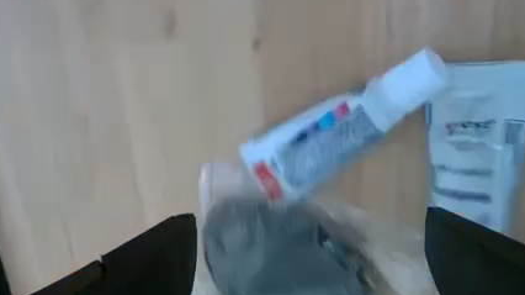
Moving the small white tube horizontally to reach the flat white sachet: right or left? right
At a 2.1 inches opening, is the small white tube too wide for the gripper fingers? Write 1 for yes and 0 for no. 0
